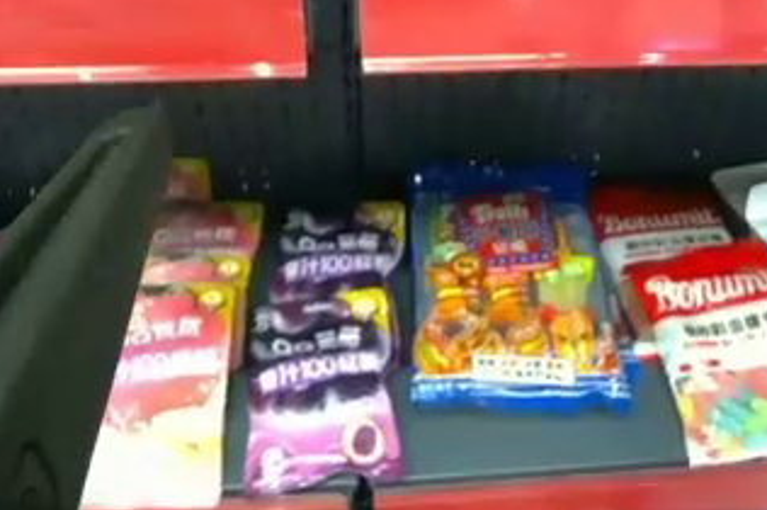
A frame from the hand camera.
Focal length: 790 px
The blue snack bag at column 518, row 336 is roughly 6.0 inches across.
